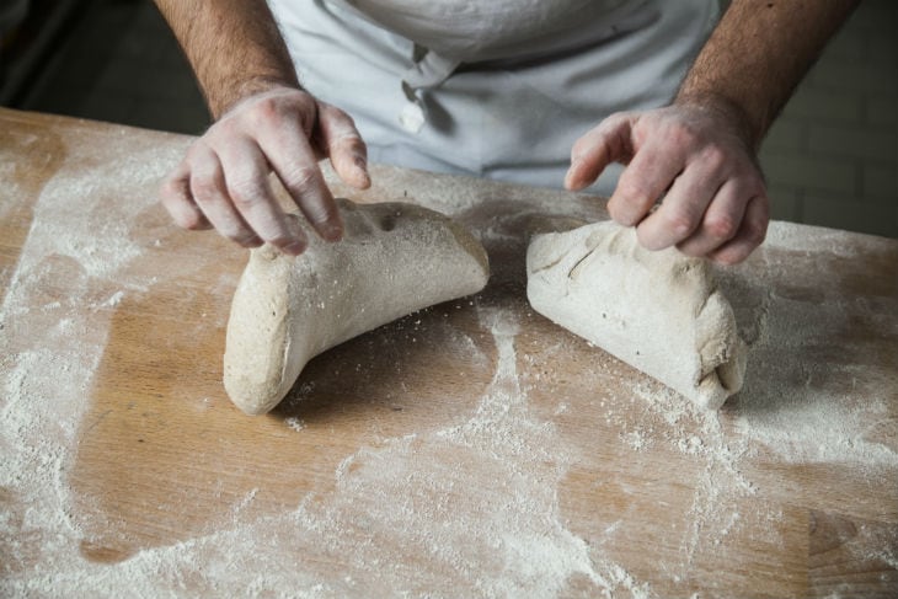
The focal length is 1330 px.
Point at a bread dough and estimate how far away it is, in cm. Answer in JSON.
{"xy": [340, 293], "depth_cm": 97.4}
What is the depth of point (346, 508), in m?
0.94
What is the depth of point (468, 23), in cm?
106.6
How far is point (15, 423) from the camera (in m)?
0.97
